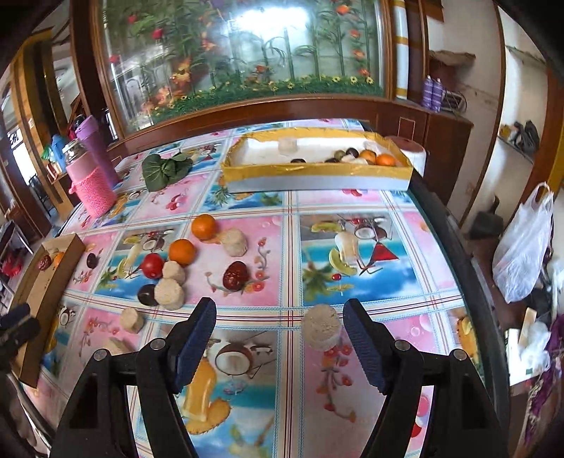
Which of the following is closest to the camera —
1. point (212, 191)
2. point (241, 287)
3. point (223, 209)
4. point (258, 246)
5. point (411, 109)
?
point (241, 287)

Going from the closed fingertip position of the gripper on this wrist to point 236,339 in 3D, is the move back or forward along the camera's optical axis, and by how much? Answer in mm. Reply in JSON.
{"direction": "forward", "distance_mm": 48}

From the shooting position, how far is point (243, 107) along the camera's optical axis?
105.8 cm

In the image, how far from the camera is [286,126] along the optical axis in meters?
0.484

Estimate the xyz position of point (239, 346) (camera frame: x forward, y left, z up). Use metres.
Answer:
(0.172, 0.034, -0.090)

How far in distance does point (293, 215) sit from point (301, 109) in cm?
107.8

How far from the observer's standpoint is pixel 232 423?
12.3 cm

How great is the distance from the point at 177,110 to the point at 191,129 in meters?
0.181

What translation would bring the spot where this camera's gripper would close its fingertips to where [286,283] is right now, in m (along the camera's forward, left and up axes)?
(0.083, -0.006, -0.003)

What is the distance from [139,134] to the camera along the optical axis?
3.653 ft

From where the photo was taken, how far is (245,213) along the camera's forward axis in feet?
0.963

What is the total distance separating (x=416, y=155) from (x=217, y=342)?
46.20 inches

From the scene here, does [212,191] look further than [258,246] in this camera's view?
Yes

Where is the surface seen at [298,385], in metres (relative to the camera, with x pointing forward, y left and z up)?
(0.144, -0.016, -0.112)

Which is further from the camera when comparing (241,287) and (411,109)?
(411,109)

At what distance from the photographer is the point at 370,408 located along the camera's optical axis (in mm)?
120

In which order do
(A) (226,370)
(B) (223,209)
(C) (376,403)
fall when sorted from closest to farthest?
(C) (376,403), (A) (226,370), (B) (223,209)

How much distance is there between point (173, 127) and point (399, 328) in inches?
57.93

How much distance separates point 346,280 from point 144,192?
0.429 meters

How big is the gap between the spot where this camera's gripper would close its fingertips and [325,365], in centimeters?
7.7

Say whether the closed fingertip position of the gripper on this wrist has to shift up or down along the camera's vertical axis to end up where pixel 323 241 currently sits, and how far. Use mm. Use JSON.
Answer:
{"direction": "up", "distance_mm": 39}

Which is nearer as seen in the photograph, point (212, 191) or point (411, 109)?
point (212, 191)

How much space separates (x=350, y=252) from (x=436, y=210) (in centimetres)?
15.9

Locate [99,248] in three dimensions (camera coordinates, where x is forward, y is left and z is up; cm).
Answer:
(28.9, 31.8, -0.9)

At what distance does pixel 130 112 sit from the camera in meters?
1.047

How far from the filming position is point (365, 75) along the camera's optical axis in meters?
0.926

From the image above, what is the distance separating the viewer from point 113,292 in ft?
0.727
